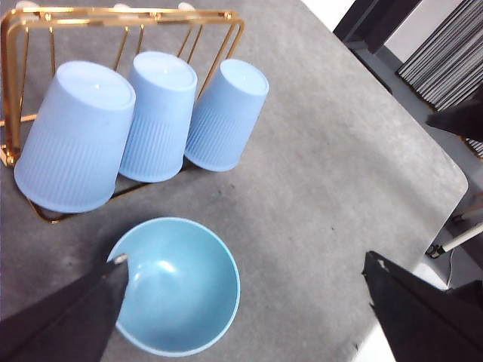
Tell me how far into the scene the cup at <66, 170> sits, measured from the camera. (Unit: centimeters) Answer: approximately 27.0 cm
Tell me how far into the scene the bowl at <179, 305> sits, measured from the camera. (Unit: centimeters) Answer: approximately 33.1 cm
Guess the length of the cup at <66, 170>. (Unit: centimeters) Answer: approximately 12.6 cm
